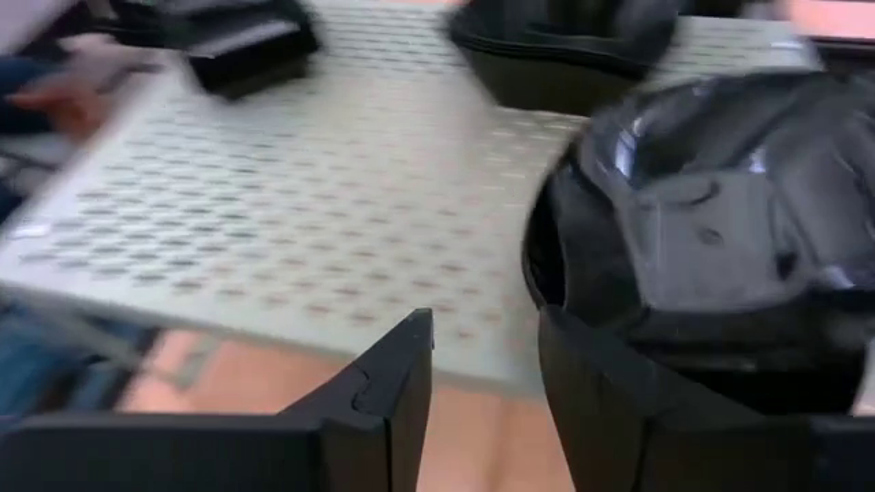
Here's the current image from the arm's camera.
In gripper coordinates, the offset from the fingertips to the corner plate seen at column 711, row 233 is 5cm right, 2cm up and 0cm forward.
